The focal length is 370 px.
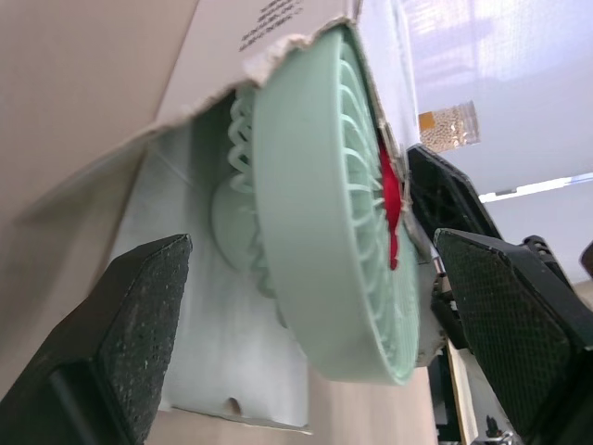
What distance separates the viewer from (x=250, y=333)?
0.576ft

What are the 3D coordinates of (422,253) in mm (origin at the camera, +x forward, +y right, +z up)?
(192, 65, -16)

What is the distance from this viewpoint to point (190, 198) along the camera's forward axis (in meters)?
0.150

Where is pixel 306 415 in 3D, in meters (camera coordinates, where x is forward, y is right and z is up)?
(0.212, 0.005, -0.113)

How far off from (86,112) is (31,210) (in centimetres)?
3.8

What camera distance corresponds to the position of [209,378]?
143mm

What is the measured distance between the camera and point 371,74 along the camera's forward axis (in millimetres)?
101

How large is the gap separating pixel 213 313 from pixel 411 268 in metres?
0.092

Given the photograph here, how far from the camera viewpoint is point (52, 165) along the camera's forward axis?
0.102 m

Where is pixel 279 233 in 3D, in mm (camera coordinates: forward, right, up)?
(83, -4, -2)

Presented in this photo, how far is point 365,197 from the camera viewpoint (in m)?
0.093

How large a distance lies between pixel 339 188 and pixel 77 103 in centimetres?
9.1

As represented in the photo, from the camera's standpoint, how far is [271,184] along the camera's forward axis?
8.3 centimetres

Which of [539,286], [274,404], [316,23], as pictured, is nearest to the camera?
[539,286]

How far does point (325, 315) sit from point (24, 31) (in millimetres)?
115

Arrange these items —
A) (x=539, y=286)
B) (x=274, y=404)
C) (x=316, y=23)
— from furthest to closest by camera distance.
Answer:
(x=274, y=404), (x=316, y=23), (x=539, y=286)

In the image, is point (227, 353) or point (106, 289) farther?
point (227, 353)

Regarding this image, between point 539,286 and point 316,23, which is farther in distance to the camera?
point 316,23

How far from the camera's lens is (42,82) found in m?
0.104

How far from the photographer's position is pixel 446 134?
1.587 feet

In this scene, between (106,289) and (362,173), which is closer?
(106,289)

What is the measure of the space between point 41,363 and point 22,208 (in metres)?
0.056

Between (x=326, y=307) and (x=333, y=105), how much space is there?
45 millimetres
